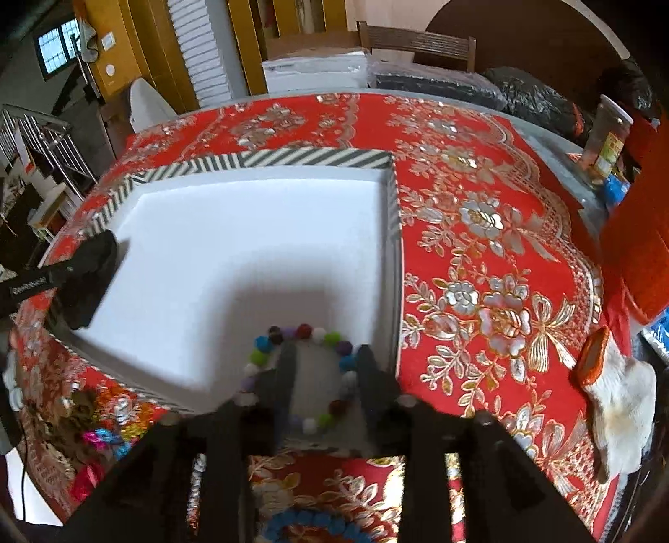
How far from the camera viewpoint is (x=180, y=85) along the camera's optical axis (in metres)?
0.771

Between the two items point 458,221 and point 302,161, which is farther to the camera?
point 302,161

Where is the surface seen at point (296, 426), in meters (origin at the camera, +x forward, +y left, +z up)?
(0.122, 0.021, -0.086)

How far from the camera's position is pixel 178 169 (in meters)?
0.244

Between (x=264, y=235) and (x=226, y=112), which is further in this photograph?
(x=226, y=112)

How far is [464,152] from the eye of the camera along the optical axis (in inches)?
10.98

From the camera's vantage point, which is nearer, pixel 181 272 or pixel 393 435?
pixel 393 435

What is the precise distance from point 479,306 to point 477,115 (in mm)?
413

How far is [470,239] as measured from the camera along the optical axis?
19.7 centimetres

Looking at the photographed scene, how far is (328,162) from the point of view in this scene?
0.227 metres

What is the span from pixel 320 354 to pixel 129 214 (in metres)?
0.309

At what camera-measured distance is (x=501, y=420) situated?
0.381 ft

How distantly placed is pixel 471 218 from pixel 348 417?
0.195 m

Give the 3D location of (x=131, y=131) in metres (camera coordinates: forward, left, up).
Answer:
(0.786, 0.933, 0.680)

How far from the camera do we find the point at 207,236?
0.212 meters

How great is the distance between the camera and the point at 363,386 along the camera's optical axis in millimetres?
88

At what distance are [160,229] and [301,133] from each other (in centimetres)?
22.2
